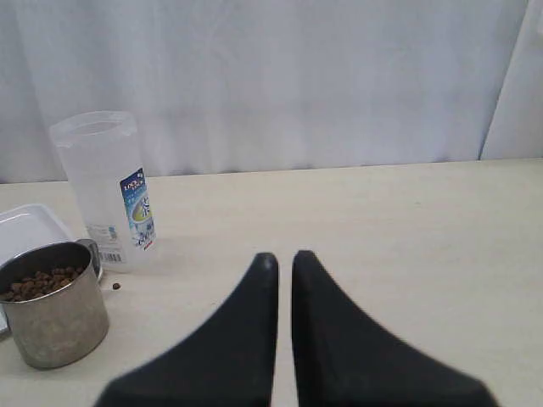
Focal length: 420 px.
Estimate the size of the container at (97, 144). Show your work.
Real size ≈ 18.0 cm
Opposite edges: (86, 114), (145, 262)
Apparent size = √((145 - 86)² + (262 - 114)²) = 159 px
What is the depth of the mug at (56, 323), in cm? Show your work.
Real size ≈ 11.0 cm
Opposite edges: (44, 247), (63, 365)
Apparent size = √((63 - 44)² + (365 - 247)²) = 120 px
Depth = focal length · real size / apparent size = 420 · 11.0 / 120 = 38.5 cm
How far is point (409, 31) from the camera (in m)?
0.619
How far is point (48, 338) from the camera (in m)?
0.353
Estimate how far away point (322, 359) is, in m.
0.065
